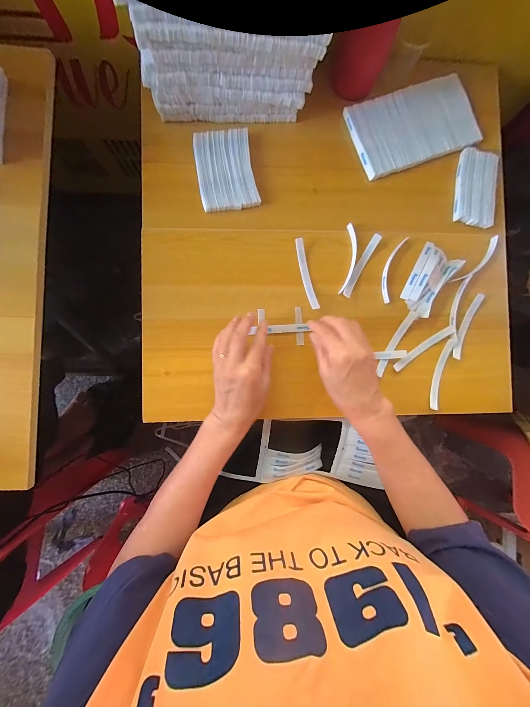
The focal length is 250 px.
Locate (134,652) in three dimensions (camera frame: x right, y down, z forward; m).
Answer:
(-0.098, 0.224, 0.186)

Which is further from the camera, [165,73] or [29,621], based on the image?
[29,621]

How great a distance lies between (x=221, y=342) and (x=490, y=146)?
585 millimetres

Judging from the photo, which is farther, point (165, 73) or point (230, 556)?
point (165, 73)

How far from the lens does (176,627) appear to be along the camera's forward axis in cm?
19.3

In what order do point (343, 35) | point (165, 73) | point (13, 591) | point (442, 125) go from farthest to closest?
point (13, 591), point (442, 125), point (343, 35), point (165, 73)

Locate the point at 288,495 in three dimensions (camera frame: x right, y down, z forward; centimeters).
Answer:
(3.3, 20.4, 35.7)

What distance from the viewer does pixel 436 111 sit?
0.417 meters

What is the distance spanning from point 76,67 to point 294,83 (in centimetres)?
39.5

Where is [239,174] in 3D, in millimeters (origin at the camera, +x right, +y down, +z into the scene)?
(-40, -277, 391)

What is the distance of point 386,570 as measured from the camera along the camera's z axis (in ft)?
0.730

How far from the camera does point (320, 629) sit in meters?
0.190

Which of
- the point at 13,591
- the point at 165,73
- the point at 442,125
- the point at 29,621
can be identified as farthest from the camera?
the point at 29,621

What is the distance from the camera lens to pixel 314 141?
42.0 centimetres

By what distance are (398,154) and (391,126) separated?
0.047 meters

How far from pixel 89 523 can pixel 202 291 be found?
3.071 feet

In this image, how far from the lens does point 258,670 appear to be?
0.166 m

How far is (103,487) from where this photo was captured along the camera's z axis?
840 millimetres

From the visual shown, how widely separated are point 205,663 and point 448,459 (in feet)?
3.204

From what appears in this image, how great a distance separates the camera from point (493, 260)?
1.381 feet

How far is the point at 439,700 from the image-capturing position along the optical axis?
5.96 inches

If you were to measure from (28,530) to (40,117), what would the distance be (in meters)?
0.693

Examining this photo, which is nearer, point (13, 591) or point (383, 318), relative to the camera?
point (383, 318)
